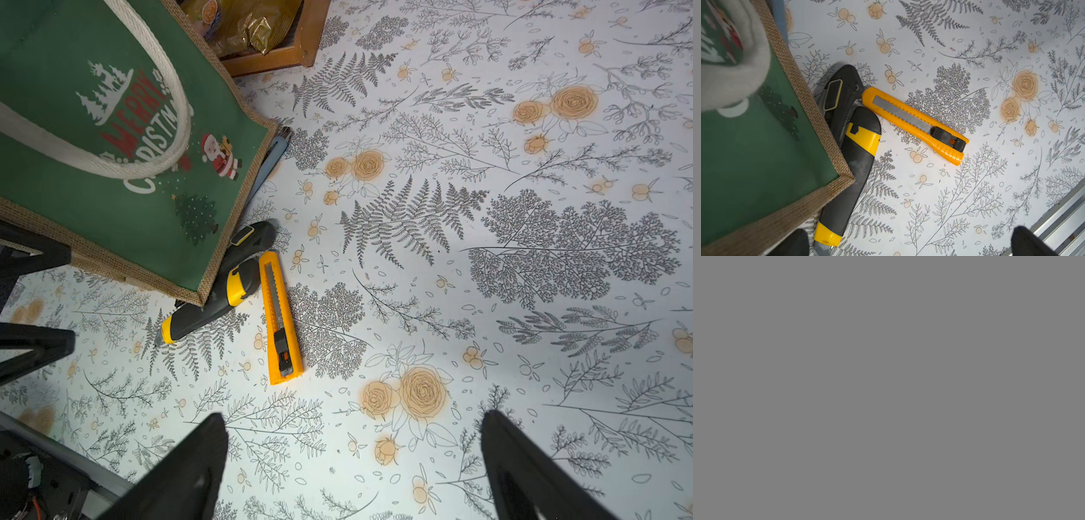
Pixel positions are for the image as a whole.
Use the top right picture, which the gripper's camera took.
| the floral mat seen at <1058, 158> vs the yellow snap-off art knife seen at <916, 122> farther | The floral mat. |
| object length the yellow snap-off art knife seen at <916, 122> | 0.14m. |
